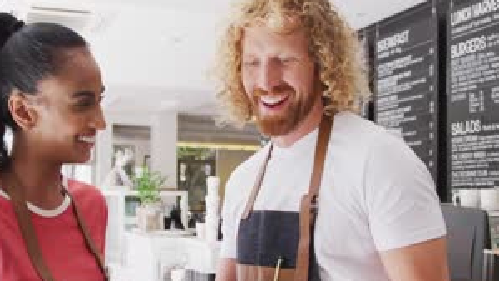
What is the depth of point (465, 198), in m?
3.254
